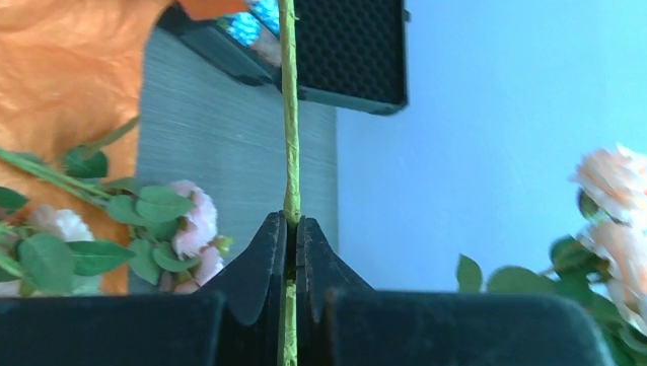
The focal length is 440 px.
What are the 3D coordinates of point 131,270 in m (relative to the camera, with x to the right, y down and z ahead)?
(-0.180, 0.081, 0.401)

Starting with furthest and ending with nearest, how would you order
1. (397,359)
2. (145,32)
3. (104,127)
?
(145,32) > (104,127) > (397,359)

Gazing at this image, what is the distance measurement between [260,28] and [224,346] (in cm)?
52.0

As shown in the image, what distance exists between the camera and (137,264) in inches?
14.64

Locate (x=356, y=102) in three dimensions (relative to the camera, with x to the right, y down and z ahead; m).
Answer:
(0.048, -0.121, 0.658)

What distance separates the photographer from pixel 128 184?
37.8cm

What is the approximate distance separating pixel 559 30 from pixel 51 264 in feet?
2.953

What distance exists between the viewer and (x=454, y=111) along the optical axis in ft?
2.929

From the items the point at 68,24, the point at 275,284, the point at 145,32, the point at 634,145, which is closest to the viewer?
the point at 275,284

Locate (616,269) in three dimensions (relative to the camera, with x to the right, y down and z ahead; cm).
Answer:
(20.2, 5.9, 31.6)

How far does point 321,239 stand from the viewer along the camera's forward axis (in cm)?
11.3

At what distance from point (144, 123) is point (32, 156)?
0.125m

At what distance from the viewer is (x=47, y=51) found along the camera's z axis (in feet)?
1.085

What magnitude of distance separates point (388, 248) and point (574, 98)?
447mm

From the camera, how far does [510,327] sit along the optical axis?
0.110 feet

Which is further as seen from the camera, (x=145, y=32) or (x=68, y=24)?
(x=145, y=32)

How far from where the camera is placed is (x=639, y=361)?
27.2 centimetres

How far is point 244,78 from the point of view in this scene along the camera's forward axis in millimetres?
572

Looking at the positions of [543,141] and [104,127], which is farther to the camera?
[543,141]

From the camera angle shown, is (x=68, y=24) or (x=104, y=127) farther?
(x=104, y=127)

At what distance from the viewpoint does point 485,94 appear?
2.866ft

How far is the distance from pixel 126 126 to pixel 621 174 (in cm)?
39.8

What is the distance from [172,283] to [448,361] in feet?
1.325
